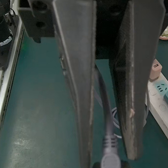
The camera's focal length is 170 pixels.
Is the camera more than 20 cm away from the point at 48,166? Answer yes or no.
Yes
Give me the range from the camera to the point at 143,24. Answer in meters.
Approx. 0.089 m
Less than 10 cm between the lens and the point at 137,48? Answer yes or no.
Yes
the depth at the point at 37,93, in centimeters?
Approx. 42.4 cm
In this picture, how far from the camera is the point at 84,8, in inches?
Approx. 3.5 in
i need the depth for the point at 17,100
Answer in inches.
Approx. 16.3 in
